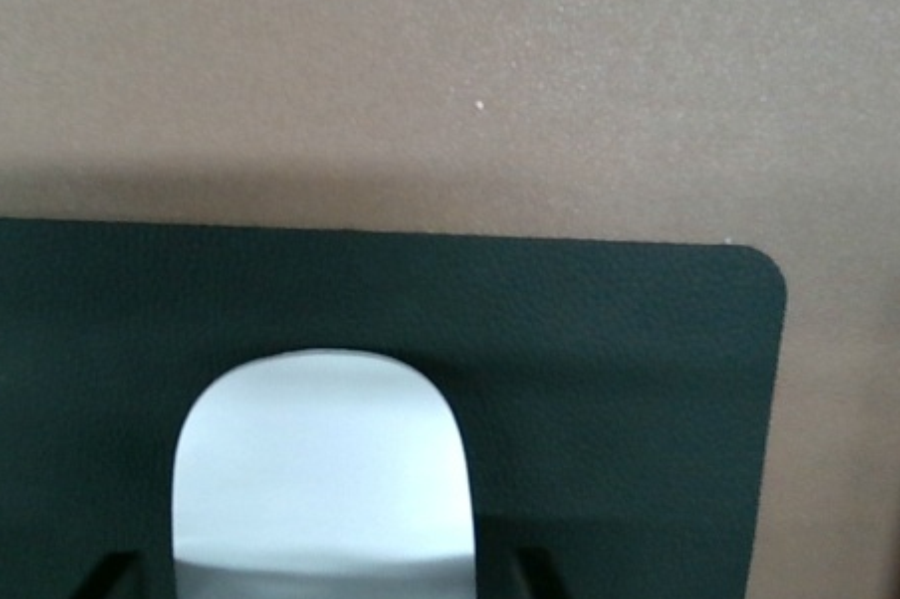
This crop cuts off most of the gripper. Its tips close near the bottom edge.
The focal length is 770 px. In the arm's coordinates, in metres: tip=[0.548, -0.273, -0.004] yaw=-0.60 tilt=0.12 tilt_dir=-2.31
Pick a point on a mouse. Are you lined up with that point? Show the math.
Mouse: pixel (323, 538)
Spot straight below the gripper: (330, 576)
Error right in the picture ≈ 0.000 m
Error up in the picture ≈ 0.017 m
Picture right, in the arm's axes = (cos(yaw), sin(yaw)) = (cos(-0.60), sin(-0.60)) = (0.825, -0.565)
Picture up, in the arm's axes = (-sin(yaw), cos(yaw)) = (0.565, 0.825)
Move = error right · picture right + error up · picture up = 0.000 · (0.825, -0.565) + 0.017 · (0.565, 0.825) = (0.010, 0.014) m
Goal = tip + move = (0.548, -0.273) + (0.010, 0.014) = (0.558, -0.259) m
Distance to move = √(0.010² + 0.014²) = 0.017 m
Lined up (within 0.02 m)? 0.017 < 0.02, so yes
